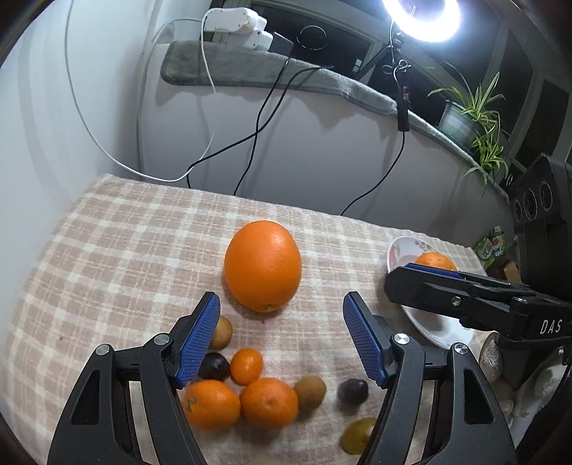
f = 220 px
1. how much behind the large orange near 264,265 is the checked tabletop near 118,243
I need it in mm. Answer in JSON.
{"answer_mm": 23}
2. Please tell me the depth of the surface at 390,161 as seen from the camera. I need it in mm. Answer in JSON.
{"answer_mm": 423}
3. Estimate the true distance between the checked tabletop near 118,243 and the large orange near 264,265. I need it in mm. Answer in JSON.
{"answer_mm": 155}
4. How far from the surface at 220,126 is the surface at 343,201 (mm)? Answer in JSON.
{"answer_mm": 316}
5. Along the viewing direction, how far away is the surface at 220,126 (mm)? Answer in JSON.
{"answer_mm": 353}
